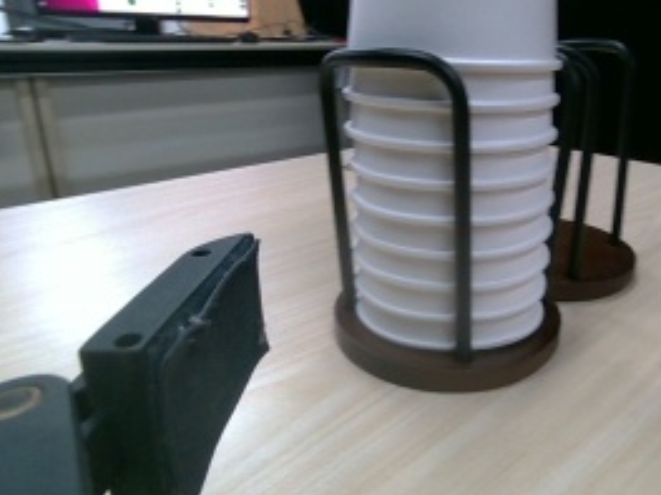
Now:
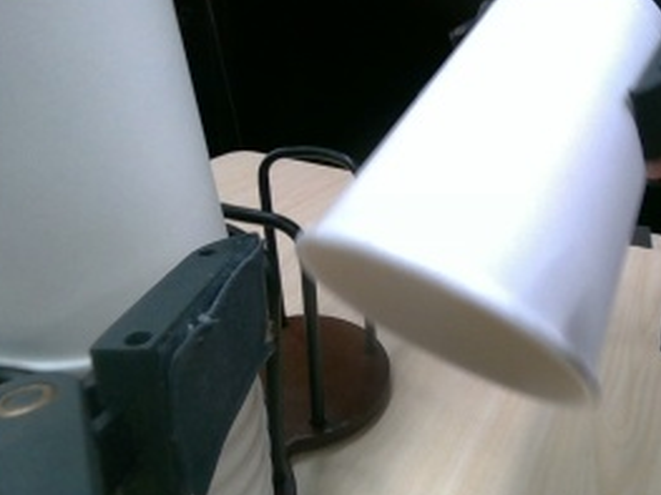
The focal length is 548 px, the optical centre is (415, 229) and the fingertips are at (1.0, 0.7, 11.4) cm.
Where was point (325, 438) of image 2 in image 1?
[579, 294]
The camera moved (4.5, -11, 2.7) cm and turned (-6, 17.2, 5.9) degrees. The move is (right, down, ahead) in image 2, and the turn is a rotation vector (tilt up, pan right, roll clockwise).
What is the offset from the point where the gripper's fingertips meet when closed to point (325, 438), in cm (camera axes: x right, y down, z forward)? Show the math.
In image 1: (579, 294)
Lens distortion: small
Corrected for the turn = (579, 294) rotated by (6, -17.2, -5.9) degrees = (412, 226)
Disparity in y = 226 - 438 = -212 px
Pixels from centre = 226 - 229 = -3 px
Depth = (focal length * move down - pixels from centre * move ahead) / disparity = (548 * (-11) - (-3) * 2.7) / (-212) = (-6028 - (-8.1)) / (-212) = -6019.9 / (-212) = 28.4 cm
Right of the camera = (x - centre x) * depth / focal length = (325 - 415) * 28.4 / 548 = -4.7 cm
Down from the camera = (y - centre y) * depth / focal length = (438 - 229) * 28.4 / 548 = 10.8 cm
From the fingertips = (right, down, depth) - fingertips = (-4.7, 10.8, 28.4) - (1.0, 0.7, 11.4) = (-5.7, 10.1, 17.0) cm
Would closing now pinch that exact spot? no
